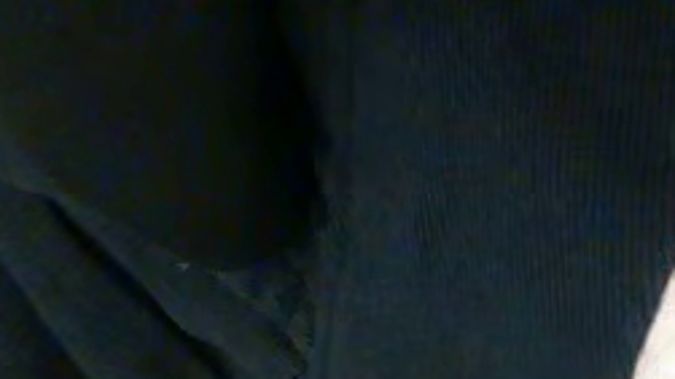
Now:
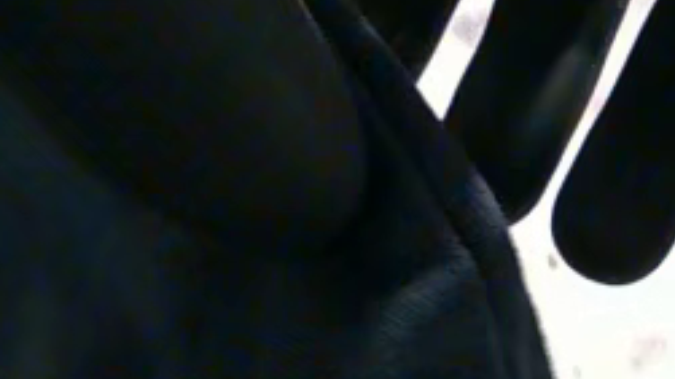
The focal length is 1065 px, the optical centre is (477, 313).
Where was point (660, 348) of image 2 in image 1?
out of view
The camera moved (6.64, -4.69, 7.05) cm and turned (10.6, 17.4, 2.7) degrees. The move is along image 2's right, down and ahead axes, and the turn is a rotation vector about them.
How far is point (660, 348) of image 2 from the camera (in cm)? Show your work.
In image 1: out of view, so can't triangulate
Estimated depth ≈ 63.7 cm
